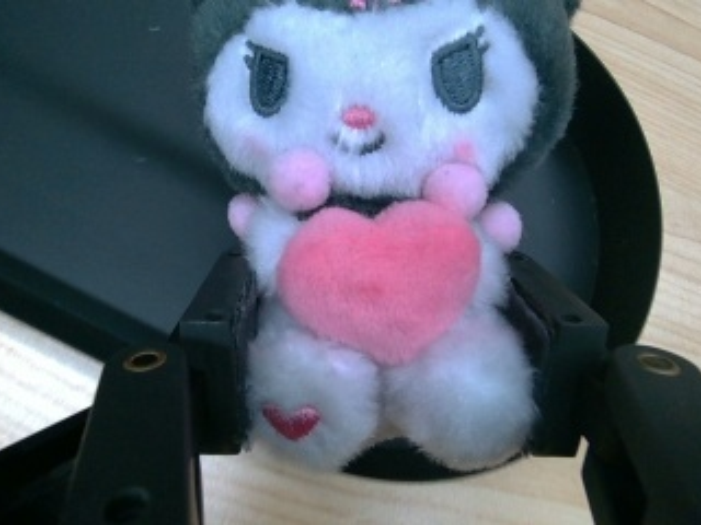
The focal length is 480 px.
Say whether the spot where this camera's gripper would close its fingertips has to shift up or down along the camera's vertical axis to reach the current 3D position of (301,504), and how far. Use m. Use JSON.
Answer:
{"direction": "down", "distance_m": 0.073}

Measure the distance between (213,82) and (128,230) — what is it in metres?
0.098

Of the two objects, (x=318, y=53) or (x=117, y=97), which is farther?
(x=117, y=97)

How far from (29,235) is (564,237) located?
18.3 centimetres

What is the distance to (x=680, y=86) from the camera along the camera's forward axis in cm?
18.7

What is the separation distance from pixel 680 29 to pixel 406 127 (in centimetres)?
18.3

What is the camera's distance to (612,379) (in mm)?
68

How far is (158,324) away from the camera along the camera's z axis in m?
0.155

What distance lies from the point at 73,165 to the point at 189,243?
0.159ft

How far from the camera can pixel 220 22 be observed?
0.073m

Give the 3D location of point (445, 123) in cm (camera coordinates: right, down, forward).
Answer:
(1.4, -2.1, 7.2)

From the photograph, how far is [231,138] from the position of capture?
7.8 cm

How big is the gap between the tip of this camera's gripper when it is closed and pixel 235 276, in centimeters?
3.7

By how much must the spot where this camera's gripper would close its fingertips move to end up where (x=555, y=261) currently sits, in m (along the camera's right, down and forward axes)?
(0.067, -0.007, 0.057)

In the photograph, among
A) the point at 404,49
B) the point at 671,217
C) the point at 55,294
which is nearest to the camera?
the point at 404,49

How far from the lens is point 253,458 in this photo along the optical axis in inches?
6.09

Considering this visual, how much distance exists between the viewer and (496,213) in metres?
0.084

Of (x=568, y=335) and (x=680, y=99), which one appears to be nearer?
(x=568, y=335)

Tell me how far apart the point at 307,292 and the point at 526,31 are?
0.163 ft

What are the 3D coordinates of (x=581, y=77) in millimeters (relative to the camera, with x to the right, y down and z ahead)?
(76, -61, 158)

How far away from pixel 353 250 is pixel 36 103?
0.500 feet

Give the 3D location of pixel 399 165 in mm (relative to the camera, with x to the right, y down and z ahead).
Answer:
(8, -15, 74)

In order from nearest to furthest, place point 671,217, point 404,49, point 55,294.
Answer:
point 404,49 < point 55,294 < point 671,217

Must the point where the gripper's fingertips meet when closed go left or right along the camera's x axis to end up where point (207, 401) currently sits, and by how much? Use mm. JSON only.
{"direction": "left", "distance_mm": 27}

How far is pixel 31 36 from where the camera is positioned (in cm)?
16.2

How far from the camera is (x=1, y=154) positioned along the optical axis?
15.6cm

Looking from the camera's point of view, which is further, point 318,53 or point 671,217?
point 671,217
